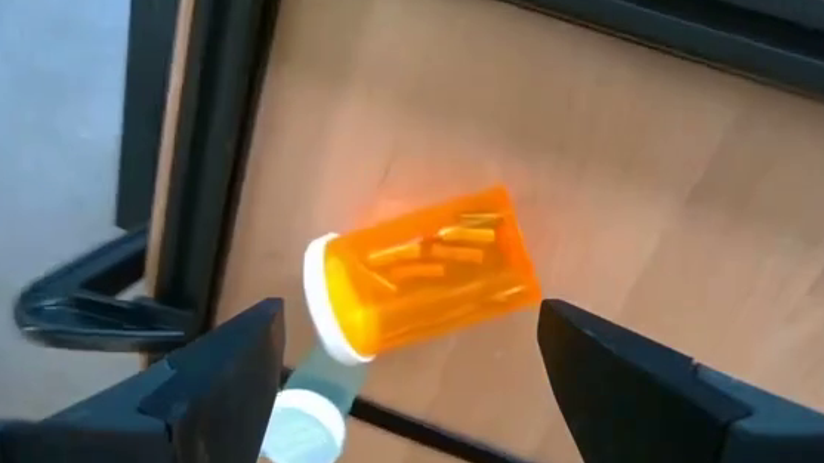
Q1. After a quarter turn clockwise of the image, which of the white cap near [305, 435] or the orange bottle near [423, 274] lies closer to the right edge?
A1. the orange bottle

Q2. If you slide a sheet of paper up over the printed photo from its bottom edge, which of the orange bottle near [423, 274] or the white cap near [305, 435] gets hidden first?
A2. the white cap

